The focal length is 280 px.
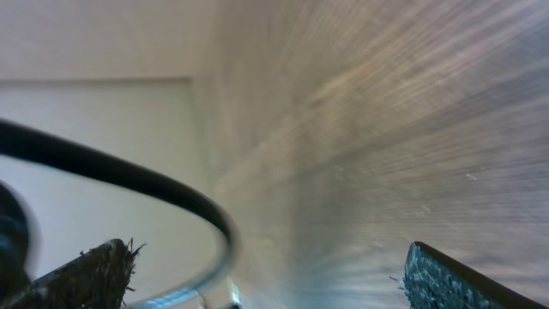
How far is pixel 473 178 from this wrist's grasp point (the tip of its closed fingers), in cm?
14.2

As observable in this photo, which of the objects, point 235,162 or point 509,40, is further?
point 235,162

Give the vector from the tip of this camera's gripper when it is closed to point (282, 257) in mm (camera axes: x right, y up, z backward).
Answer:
(18, -141, -372)

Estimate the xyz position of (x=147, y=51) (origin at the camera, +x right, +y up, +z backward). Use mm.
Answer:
(-346, 282, -772)

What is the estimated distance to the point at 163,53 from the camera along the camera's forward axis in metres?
0.796

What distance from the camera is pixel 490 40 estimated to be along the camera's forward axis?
0.481 ft

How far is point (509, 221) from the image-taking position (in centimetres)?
15.3

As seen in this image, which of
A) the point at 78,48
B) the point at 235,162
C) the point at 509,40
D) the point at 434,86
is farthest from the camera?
the point at 78,48

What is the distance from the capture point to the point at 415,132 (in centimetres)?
19.7

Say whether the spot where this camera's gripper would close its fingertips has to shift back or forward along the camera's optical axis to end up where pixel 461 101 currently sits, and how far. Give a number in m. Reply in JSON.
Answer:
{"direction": "forward", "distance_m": 0.070}

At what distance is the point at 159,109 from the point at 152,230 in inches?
15.55

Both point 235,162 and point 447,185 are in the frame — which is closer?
point 447,185

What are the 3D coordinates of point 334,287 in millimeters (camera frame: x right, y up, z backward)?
(75, -161, -331)

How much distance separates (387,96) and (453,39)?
5.9 centimetres

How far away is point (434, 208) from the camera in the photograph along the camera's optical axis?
7.59 inches

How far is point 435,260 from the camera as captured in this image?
0.080m

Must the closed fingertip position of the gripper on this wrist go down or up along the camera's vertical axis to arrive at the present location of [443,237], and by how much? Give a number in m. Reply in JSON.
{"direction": "down", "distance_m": 0.023}

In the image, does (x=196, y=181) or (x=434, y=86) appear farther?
(x=196, y=181)

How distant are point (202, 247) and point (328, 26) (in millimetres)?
794

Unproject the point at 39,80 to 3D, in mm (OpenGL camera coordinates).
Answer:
(-680, 213, -807)

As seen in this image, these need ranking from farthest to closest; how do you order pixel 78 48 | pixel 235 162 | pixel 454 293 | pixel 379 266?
pixel 78 48 > pixel 235 162 > pixel 379 266 > pixel 454 293

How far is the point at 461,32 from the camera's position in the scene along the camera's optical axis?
0.520ft

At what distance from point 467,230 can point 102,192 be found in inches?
35.49

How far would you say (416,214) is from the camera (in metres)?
0.208

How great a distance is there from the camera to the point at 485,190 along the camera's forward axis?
0.161 m

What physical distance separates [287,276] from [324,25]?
1.254 feet

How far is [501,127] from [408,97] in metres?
0.061
